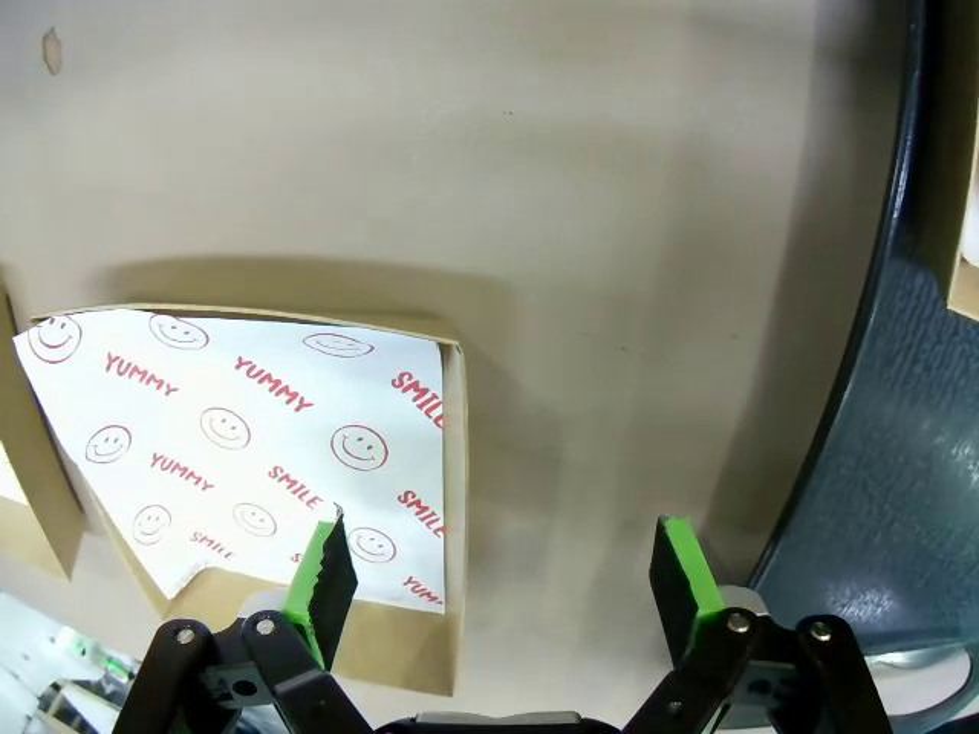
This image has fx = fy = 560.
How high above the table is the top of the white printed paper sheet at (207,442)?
3.4 centimetres
